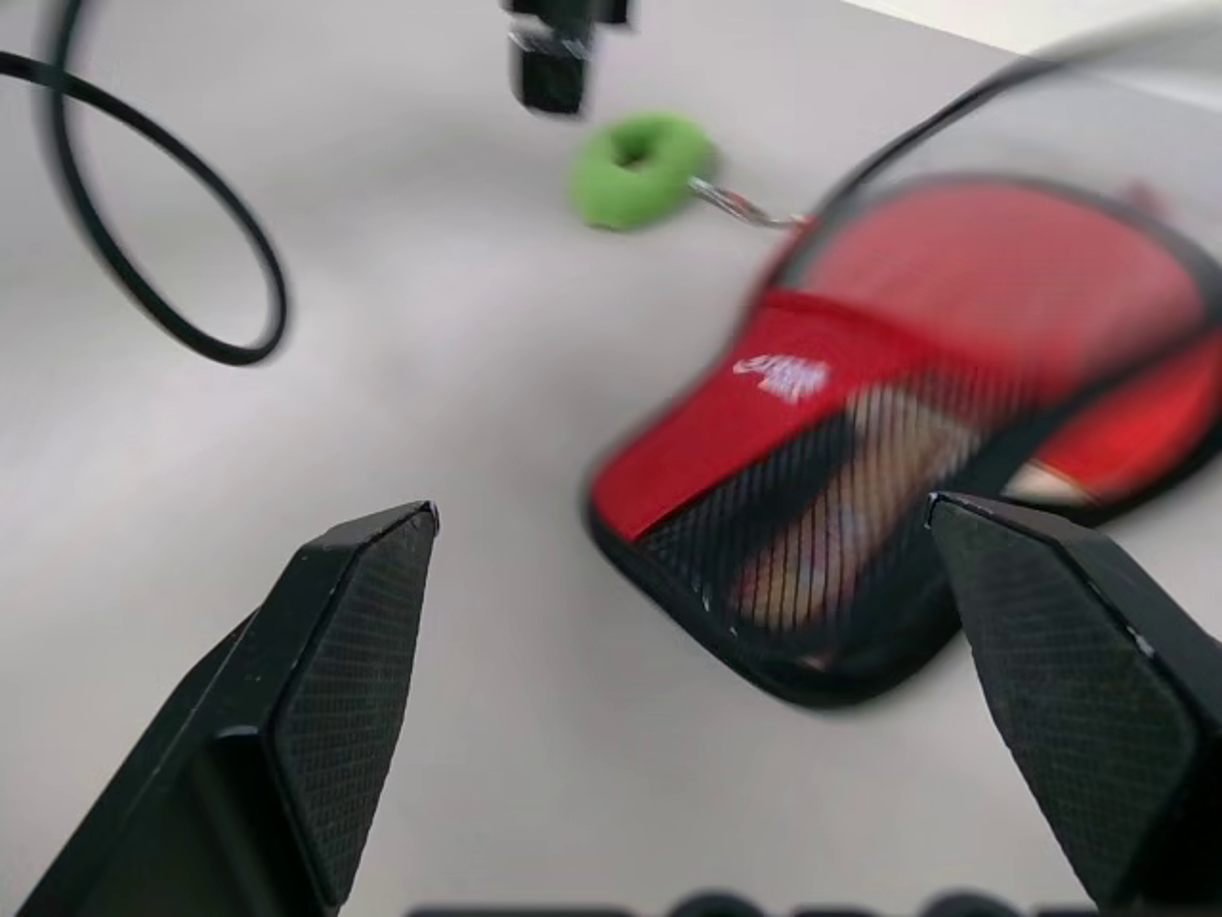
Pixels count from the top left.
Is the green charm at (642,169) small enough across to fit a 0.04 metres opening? no
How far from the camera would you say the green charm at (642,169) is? 353 millimetres
